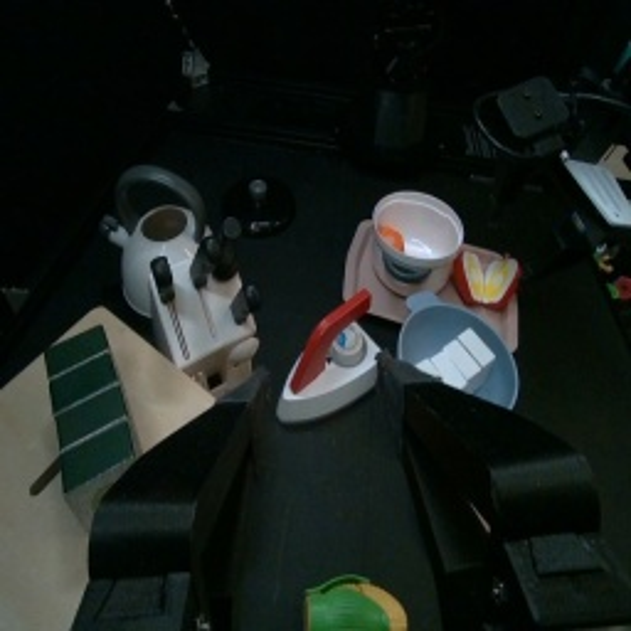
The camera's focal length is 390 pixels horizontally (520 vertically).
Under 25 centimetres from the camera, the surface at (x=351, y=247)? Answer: nope
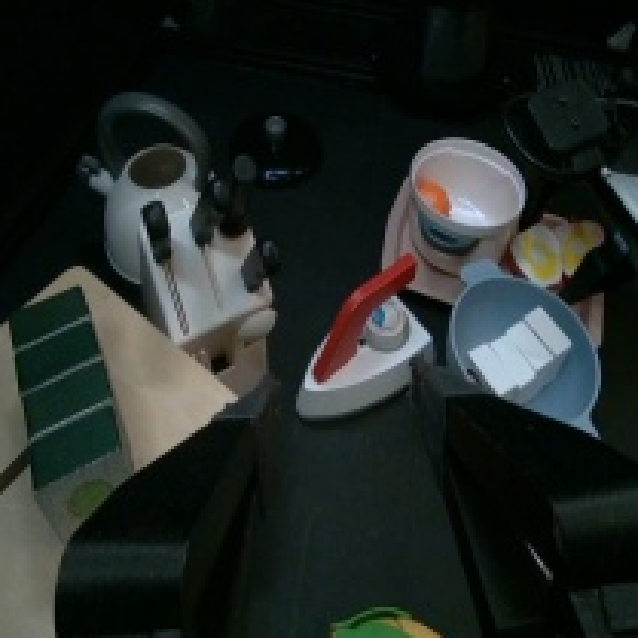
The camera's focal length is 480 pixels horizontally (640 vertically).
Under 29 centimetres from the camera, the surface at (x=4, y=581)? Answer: yep
